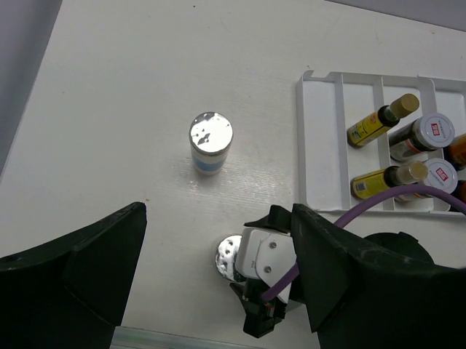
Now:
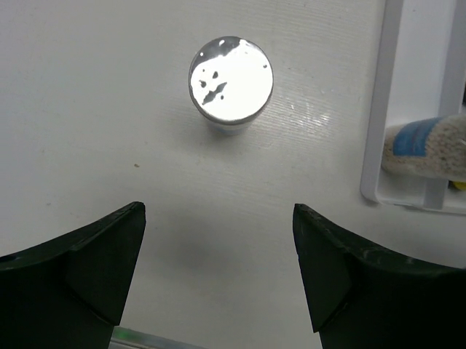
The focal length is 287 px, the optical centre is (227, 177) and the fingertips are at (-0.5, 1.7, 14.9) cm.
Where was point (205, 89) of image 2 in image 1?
[198, 137]
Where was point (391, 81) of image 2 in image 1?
[303, 136]
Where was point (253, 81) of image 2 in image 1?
[222, 133]
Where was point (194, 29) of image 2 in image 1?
[184, 111]
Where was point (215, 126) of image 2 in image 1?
[203, 162]
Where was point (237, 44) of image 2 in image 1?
[213, 115]
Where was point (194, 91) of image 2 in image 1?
[193, 138]
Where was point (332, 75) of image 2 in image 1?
[271, 135]
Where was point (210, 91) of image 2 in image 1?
[201, 138]
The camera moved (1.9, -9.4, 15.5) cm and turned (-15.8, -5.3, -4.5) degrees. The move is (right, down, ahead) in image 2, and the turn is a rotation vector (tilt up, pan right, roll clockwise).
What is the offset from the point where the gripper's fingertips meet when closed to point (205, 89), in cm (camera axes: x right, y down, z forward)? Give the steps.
Same point in image 1: (198, 137)
Lens distortion: small
Corrected for the turn = (198, 137) rotated by (15.8, 5.3, 4.5) degrees = (230, 50)
Shift in y = 50 − 89 = -39 px
Pixels from centre = 50 − 177 = -127 px
Depth = (focal length × move down − pixels from centre × move ahead) ÷ shift = (287 × (-9.4) − (-127) × 15.5) ÷ (-39) = (-2697.8 − (-1968.5)) ÷ (-39) = -729.3 ÷ (-39) = 18.7 cm
Right of the camera = (x − centre x) × depth ÷ focal length = (205 − 227) × 18.7 ÷ 287 = -1.4 cm
Down from the camera = (y − centre y) × depth ÷ focal length = (89 − 177) × 18.7 ÷ 287 = -5.7 cm
From the fingertips = (right, down, depth) − fingertips = (-1.4, -5.7, 18.7) − (-0.5, 1.7, 14.9) = (-0.9, -7.4, 3.8) cm
Would the fingertips close on that exact spot? no
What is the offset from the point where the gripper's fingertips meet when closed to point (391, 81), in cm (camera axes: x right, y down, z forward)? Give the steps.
Same point in image 1: (303, 136)
Lens distortion: small
Corrected for the turn = (303, 136) rotated by (15.8, 5.3, 4.5) degrees = (347, 55)
Shift in x = 347 − 391 = -44 px
Pixels from centre = 347 − 227 = 120 px
Depth = (focal length × move right − pixels from centre × move ahead) ÷ shift = (287 × 1.9 − 120 × 15.5) ÷ (-44) = (545.3 − 1860) ÷ (-44) = -1314.7 ÷ (-44) = 29.9 cm
Right of the camera ≈ 17.3 cm
Down from the camera ≈ -10.2 cm
From the fingertips = (right, down, depth) − fingertips = (17.3, -10.2, 29.9) − (-0.5, 1.7, 14.9) = (17.8, -11.9, 15.0) cm
Would the fingertips close on that exact spot? no
